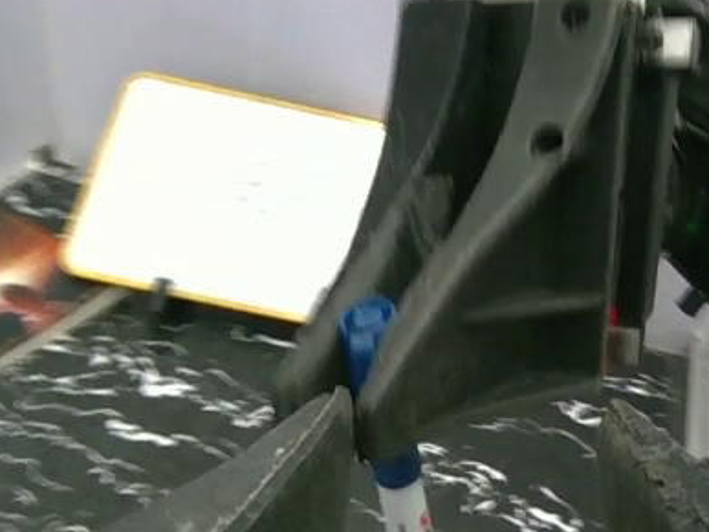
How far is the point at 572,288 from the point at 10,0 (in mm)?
810

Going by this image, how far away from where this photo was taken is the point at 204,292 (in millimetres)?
725

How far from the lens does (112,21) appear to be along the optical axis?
86.5 centimetres

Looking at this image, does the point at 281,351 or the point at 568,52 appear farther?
the point at 281,351

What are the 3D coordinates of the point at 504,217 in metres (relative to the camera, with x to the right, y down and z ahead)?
(0.033, -0.011, 0.172)

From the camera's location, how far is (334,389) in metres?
0.161

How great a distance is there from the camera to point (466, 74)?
7.84 inches

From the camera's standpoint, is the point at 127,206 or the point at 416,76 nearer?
the point at 416,76

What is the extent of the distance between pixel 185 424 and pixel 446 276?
509 mm

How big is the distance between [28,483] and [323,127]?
1.305ft

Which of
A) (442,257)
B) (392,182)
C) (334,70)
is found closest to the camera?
(442,257)

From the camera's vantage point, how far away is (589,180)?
0.189 m

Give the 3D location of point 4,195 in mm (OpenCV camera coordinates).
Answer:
(-353, -70, 884)

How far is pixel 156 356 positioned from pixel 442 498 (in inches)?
10.65

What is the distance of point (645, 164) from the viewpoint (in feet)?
0.657

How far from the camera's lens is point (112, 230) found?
750 millimetres

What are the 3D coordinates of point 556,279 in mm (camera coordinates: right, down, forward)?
(50, 3, 194)

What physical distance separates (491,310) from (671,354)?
26.37 inches

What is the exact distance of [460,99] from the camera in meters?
0.198

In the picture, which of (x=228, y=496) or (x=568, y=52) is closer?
(x=228, y=496)

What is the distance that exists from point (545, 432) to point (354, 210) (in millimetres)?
267

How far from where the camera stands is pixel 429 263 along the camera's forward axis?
16.9 cm

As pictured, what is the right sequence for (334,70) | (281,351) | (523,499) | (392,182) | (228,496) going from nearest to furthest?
(228,496) → (392,182) → (523,499) → (281,351) → (334,70)
